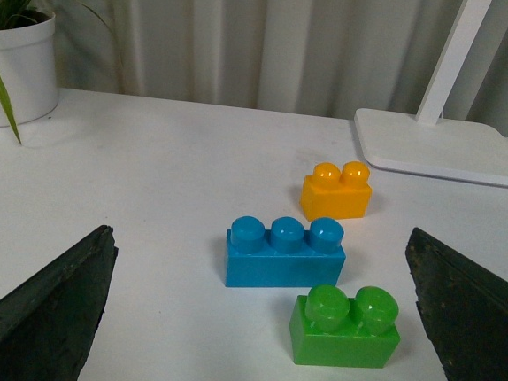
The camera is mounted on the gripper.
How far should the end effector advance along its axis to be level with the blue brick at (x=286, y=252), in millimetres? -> 132 mm.
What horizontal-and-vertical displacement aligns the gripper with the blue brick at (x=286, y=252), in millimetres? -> 39 mm right, then 127 mm down.
